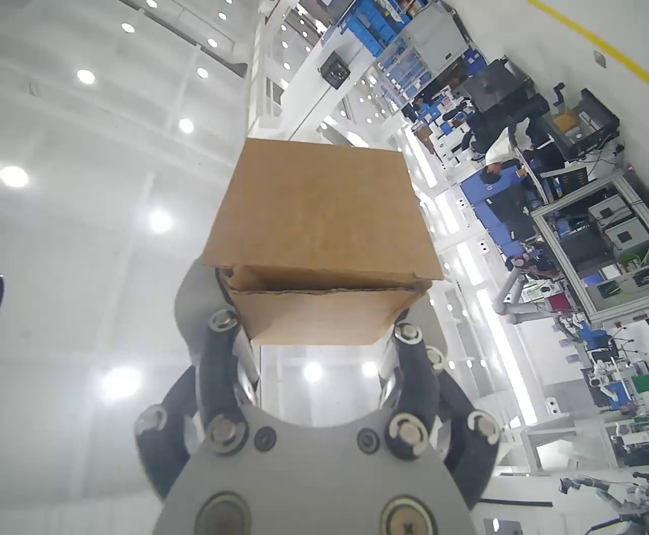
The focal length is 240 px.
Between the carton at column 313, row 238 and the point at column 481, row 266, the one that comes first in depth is the carton at column 313, row 238.
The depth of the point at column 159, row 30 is 18.0 ft.
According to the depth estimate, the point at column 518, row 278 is 9.4 ft from the camera.
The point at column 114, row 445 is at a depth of 9.7 ft.
